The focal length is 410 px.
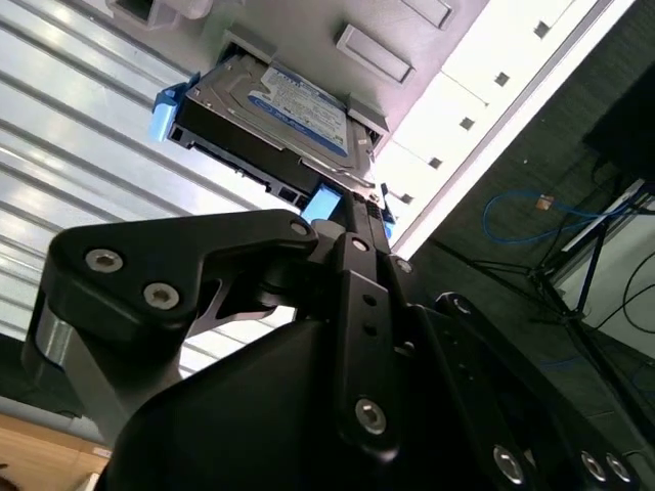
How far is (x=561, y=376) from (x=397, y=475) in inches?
76.40

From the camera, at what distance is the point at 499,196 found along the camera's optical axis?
4.105 ft

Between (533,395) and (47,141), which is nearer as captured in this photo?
(533,395)

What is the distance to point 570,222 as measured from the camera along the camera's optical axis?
1292mm

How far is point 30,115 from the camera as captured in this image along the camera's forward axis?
0.324 metres

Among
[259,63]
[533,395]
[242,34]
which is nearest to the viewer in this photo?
[533,395]

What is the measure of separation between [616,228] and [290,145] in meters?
1.347

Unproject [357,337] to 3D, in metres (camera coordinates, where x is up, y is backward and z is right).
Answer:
(-0.019, -0.081, 0.006)

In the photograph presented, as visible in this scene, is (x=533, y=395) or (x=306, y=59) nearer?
(x=533, y=395)

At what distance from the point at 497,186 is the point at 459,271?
1.047ft

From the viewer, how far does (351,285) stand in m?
0.096

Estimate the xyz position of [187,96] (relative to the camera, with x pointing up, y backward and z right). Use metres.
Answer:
(0.059, -0.163, -0.056)

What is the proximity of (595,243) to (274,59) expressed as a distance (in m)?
1.235

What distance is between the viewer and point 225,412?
0.203ft

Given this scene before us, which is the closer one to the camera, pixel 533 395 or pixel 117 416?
pixel 117 416

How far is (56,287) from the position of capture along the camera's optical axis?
0.230 feet

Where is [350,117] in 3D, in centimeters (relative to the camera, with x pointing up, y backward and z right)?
(8.8, -28.0, 1.6)

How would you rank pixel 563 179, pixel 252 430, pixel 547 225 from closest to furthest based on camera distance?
1. pixel 252 430
2. pixel 563 179
3. pixel 547 225

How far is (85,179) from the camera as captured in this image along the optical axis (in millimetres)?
354

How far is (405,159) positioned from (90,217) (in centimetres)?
29.2

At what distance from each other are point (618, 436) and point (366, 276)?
2391 mm

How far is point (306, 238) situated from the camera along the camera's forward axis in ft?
0.384

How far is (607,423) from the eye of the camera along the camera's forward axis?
1.824 m
